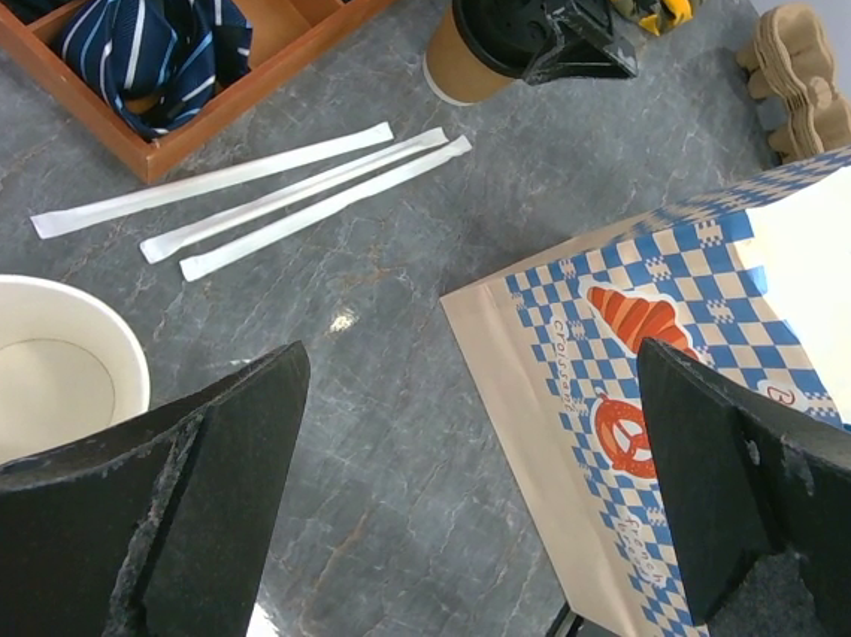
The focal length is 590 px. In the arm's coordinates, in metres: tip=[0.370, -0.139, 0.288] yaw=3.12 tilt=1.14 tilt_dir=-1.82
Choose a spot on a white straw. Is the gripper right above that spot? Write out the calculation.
White straw: pixel (69, 220)
Spot straight below the gripper: (289, 385)
Error right in the picture: about -0.136 m
Error up in the picture: about 0.095 m
Picture right, in the arm's axes = (cos(yaw), sin(yaw)) = (cos(3.12), sin(3.12)) = (-1.000, 0.022)
Picture up, in the arm's axes = (-sin(yaw), cos(yaw)) = (-0.022, -1.000)
Move = error right * picture right + error up * picture up = -0.136 * (-1.000, 0.022) + 0.095 * (-0.022, -1.000) = (0.134, -0.098) m
New position = tip + move = (0.370, -0.139) + (0.134, -0.098) = (0.504, -0.237) m
Length of the move = sqrt(0.134^2 + (-0.098)^2) = 0.166 m
Lined up (within 0.02 m)? 0.166 >= 0.02, so no
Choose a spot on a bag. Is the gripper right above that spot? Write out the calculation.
Bag: pixel (753, 275)
Spot straight below the gripper: (289, 385)
Error right in the picture: about 0.126 m
Error up in the picture: about 0.035 m
Picture right, in the arm's axes = (cos(yaw), sin(yaw)) = (cos(3.12), sin(3.12)) = (-1.000, 0.022)
Picture up, in the arm's axes = (-sin(yaw), cos(yaw)) = (-0.022, -1.000)
Move = error right * picture right + error up * picture up = 0.126 * (-1.000, 0.022) + 0.035 * (-0.022, -1.000) = (-0.127, -0.032) m
New position = tip + move = (0.370, -0.139) + (-0.127, -0.032) = (0.243, -0.171) m
Length of the move = sqrt((-0.127)^2 + (-0.032)^2) = 0.131 m
Lined up (within 0.02 m)? 0.131 >= 0.02, so no
